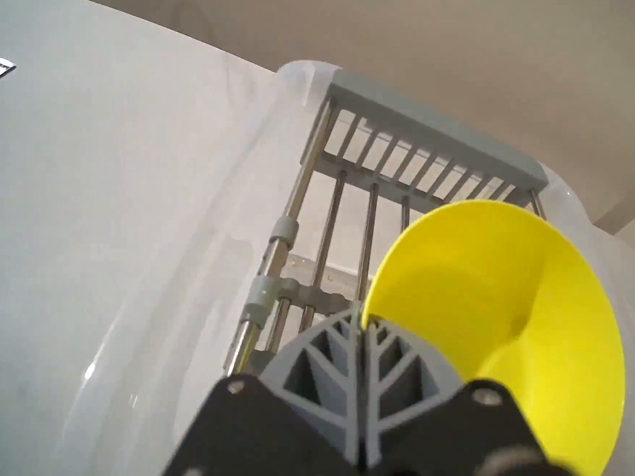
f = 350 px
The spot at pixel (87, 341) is 0 centimetres above the countertop.
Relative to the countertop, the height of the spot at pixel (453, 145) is 22 centimetres.
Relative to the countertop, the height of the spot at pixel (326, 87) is 22 centimetres.
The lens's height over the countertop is 36 centimetres.
